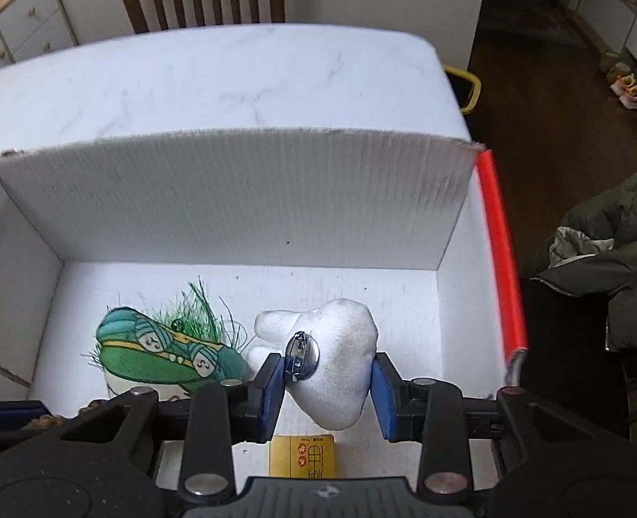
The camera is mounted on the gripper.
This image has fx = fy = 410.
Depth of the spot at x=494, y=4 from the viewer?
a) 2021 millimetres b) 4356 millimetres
a)
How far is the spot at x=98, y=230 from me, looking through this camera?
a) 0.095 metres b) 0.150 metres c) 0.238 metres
c)
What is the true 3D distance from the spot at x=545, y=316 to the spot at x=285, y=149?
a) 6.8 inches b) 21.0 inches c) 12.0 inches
b)
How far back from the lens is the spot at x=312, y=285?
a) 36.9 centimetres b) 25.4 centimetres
b)
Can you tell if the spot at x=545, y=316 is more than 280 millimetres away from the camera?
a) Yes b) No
a)
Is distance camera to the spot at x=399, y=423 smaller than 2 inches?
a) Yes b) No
b)
